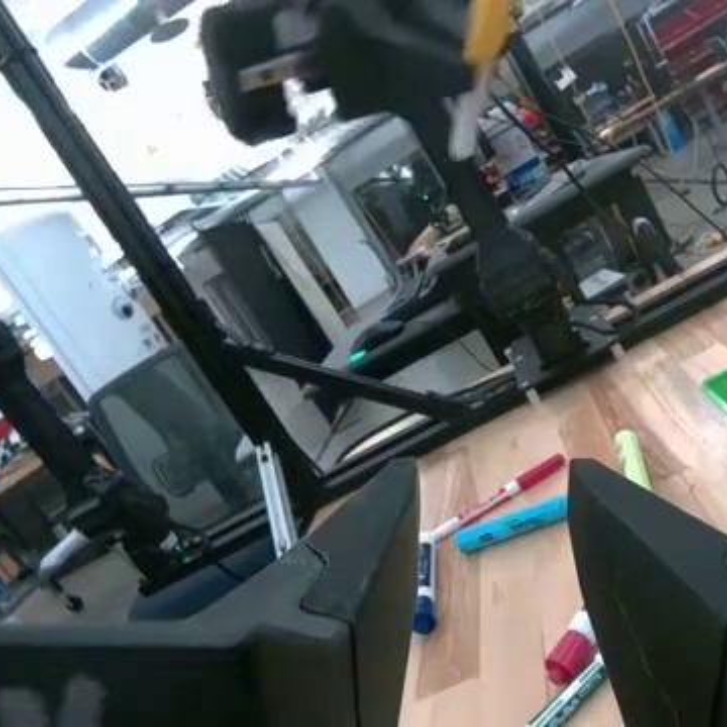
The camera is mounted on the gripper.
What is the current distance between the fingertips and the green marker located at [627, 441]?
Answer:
17.0 inches
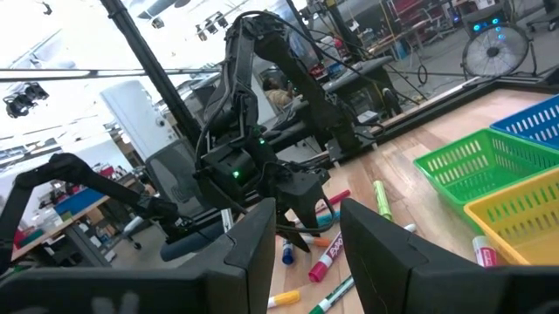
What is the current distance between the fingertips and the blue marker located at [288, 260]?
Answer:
14.8 inches
